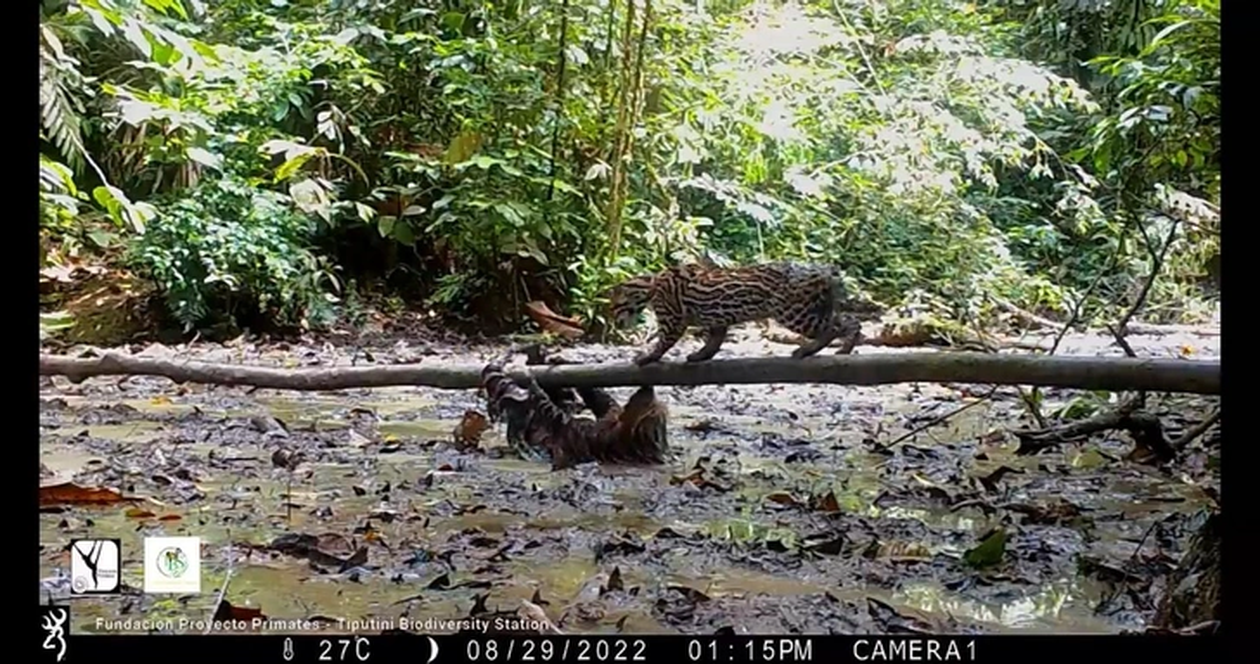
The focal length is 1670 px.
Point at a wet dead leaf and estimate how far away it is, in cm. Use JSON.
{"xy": [80, 495], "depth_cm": 415.0}
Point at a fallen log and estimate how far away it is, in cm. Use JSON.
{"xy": [689, 377], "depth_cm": 527.1}
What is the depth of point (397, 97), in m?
5.625
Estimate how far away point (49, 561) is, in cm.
380.7
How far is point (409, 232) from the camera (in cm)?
535.7
